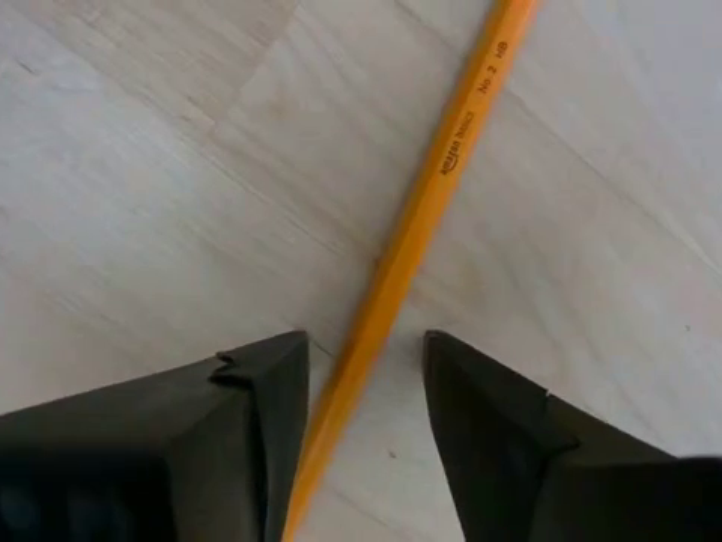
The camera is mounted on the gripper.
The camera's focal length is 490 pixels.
From the lens, the yellow pencil at (415,247) is about 10.0cm away.
Measured from the camera, point (307,204) is 10.0cm away.
Seen from the camera, point (65,202) lies at a depth of 9.6cm.
Point (612,85) is at a depth of 9.9cm.
The camera sees point (263,234) at a depth of 10.0cm.
Taking depth into account, the yellow pencil at (415,247) and point (307,204) are 2.4cm apart.
In this image, the depth of point (570,303) is roughly 10.7cm.
